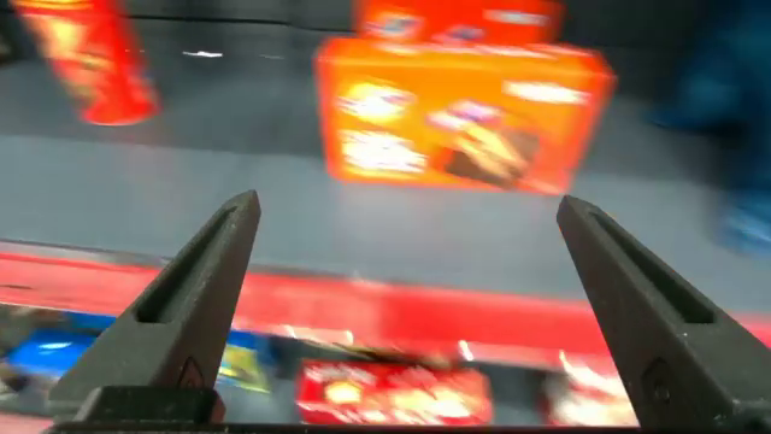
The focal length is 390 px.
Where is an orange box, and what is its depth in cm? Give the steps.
Position in the image: (464, 116)
Edge pixels: (457, 186), (466, 48)
Size in the image = sqrt((466 - 457)^2 + (186 - 48)^2) = 138 px
True size ≈ 10.1 cm
Depth = focal length * true size / size in the image = 390 * 10.1 / 138 = 28.5 cm
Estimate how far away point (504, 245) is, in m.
0.268
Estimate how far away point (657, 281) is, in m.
0.088
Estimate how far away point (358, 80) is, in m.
0.260
